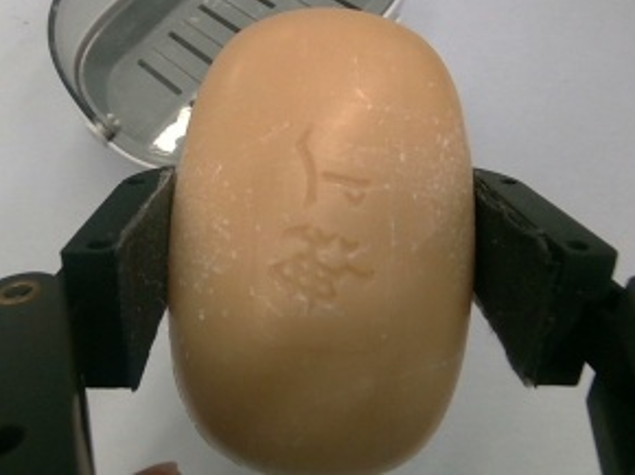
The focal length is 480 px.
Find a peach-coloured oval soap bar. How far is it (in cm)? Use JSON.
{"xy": [322, 219], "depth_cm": 7.9}
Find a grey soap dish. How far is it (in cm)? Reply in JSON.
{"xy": [149, 7], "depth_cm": 17.6}
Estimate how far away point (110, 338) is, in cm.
7.6
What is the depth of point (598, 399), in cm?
7.2
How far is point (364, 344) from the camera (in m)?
0.078
